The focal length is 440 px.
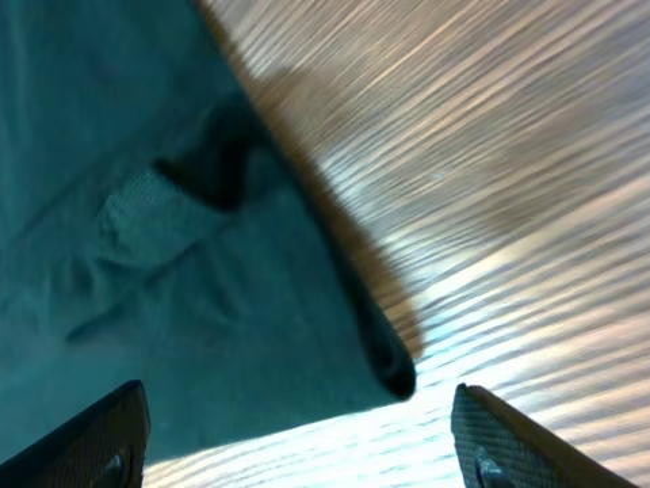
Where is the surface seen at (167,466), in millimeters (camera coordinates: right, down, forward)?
(-81, 114, 221)

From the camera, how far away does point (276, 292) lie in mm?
147

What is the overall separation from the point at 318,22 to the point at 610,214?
0.086m

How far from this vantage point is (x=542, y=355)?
12.7 centimetres

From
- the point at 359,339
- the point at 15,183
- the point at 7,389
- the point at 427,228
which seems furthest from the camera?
the point at 7,389

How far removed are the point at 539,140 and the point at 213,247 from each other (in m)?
0.102

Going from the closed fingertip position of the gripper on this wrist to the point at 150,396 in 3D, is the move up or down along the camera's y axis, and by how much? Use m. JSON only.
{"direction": "down", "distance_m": 0.033}

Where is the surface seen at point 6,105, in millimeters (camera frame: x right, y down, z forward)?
(-118, -51, 157)

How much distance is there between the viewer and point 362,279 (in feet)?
0.450

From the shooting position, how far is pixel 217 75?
0.126m

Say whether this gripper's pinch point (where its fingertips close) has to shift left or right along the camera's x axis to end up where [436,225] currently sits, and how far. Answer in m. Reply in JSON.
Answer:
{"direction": "right", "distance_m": 0.034}

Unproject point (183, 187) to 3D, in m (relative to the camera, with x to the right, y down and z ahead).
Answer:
(-0.046, -0.018, 0.140)

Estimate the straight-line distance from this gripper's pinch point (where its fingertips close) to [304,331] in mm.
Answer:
55

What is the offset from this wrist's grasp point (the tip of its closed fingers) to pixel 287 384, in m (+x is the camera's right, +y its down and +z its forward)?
(-0.010, 0.017, 0.067)

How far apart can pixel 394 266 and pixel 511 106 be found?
0.174ft

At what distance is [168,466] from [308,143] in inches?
7.35

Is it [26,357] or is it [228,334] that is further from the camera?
[26,357]

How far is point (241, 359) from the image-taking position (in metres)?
0.164

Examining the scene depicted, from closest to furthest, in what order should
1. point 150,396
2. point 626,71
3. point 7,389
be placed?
point 626,71 → point 150,396 → point 7,389

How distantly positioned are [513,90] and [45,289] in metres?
0.193

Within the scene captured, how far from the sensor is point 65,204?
164mm

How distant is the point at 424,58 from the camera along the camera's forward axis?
0.107 meters

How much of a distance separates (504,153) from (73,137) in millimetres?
140

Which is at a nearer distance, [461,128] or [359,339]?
[461,128]

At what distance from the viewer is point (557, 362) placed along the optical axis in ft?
0.415

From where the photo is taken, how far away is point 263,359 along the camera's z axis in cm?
16.0

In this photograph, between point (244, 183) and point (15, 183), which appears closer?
point (244, 183)
